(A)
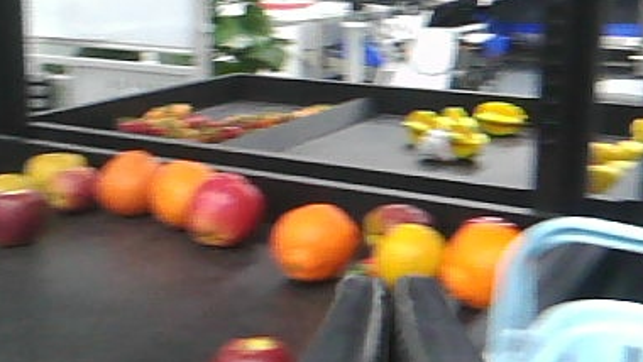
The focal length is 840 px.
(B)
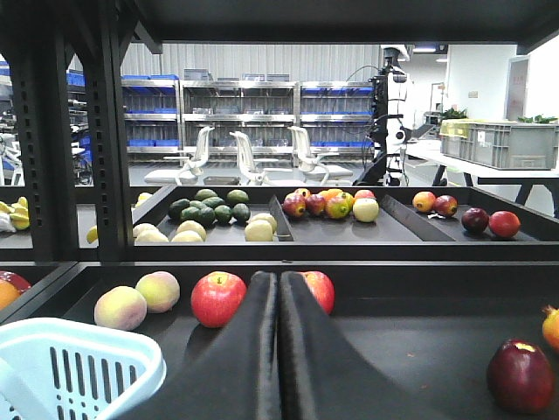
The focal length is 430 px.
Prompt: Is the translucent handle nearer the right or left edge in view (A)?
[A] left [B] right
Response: [B]

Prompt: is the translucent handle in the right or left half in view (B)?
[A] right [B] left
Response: [B]

